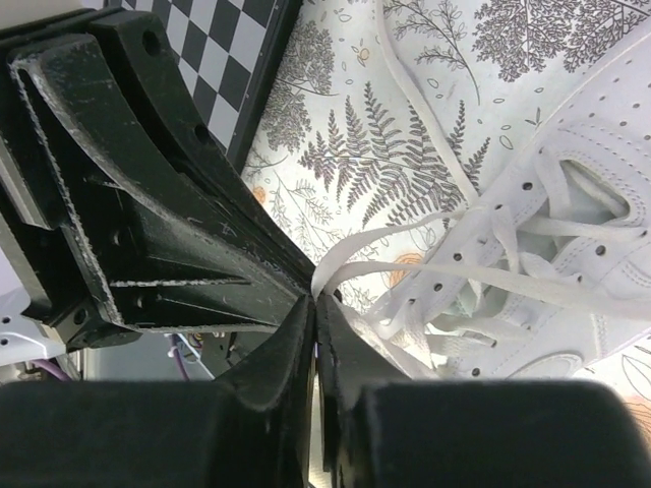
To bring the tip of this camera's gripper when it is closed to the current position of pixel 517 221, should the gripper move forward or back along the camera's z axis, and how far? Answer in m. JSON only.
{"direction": "forward", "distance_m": 0.020}

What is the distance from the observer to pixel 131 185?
0.124 m

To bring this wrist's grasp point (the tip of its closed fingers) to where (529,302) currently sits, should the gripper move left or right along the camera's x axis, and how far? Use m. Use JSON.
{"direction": "right", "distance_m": 0.082}

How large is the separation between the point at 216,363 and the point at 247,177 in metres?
0.229

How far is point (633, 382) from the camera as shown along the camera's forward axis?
22.3 cm

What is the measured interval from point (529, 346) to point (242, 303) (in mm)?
115

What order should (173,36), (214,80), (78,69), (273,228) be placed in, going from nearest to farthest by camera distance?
(78,69)
(273,228)
(214,80)
(173,36)

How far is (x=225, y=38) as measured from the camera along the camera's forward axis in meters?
0.370

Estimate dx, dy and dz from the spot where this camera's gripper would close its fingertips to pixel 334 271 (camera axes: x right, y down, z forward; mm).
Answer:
(6, -10, 9)

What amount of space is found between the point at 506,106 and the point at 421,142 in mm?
56

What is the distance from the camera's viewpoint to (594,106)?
0.165 meters

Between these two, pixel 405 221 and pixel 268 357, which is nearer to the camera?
pixel 268 357

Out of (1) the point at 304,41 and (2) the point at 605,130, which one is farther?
(1) the point at 304,41

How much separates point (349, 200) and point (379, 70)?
0.093m

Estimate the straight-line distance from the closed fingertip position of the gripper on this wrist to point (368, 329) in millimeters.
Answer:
49

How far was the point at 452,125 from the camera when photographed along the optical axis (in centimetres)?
26.8

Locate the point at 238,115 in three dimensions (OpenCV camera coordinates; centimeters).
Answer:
(-7.4, -10.9, 37.4)

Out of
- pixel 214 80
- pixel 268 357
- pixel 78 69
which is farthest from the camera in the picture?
pixel 214 80

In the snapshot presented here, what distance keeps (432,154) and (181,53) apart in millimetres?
278

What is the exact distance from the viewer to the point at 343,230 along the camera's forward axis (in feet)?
1.122

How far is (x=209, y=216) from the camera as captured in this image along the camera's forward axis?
0.456 ft

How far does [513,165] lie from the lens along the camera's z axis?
7.43 inches

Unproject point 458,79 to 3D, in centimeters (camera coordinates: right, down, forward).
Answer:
(7.8, -9.7, 26.1)

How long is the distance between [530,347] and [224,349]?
0.372m

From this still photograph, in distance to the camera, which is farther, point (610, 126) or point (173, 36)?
point (173, 36)

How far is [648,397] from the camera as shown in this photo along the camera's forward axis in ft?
0.720

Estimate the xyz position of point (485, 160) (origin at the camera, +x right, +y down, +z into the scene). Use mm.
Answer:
(93, -49, 257)
